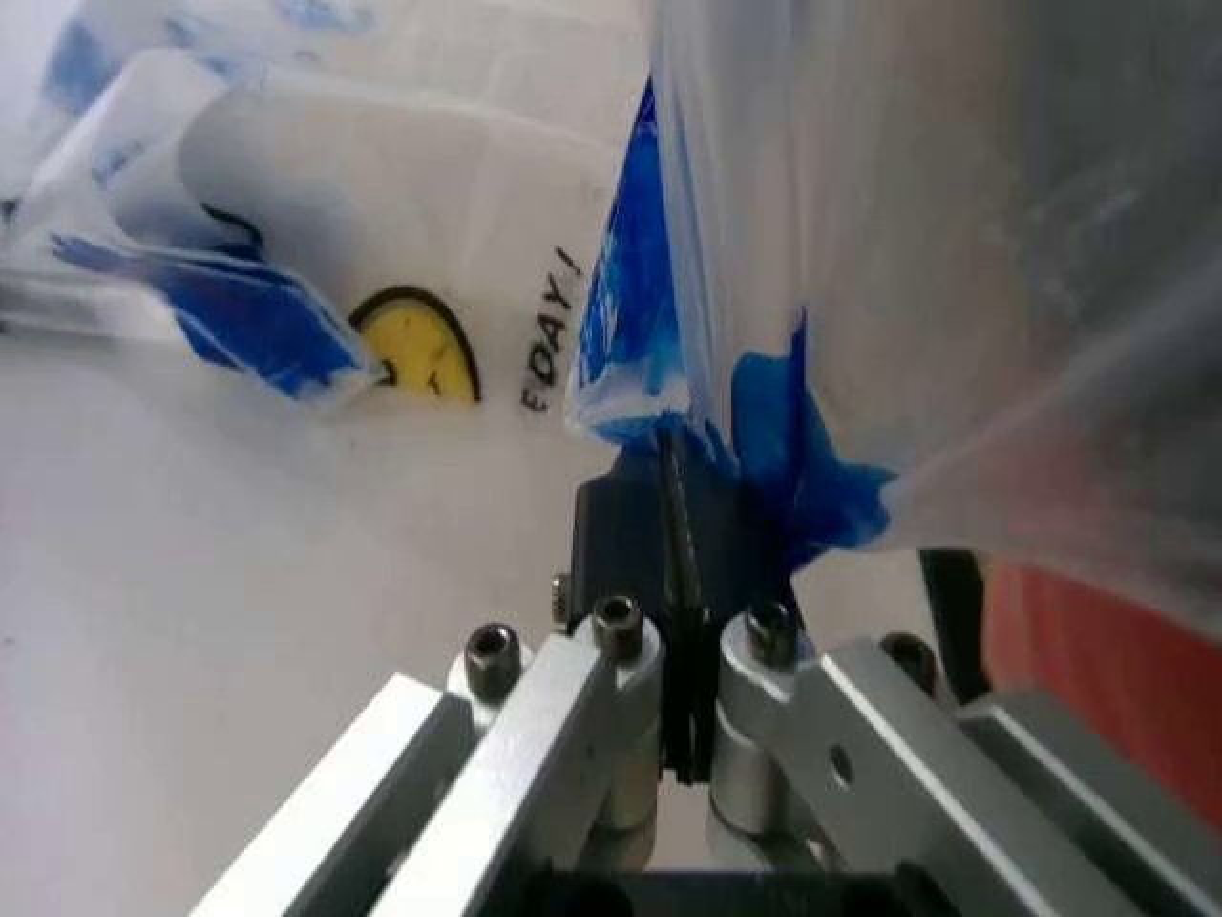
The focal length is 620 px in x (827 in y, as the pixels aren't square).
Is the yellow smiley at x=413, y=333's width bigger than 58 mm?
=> no
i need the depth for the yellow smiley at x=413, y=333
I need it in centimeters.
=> 30.9
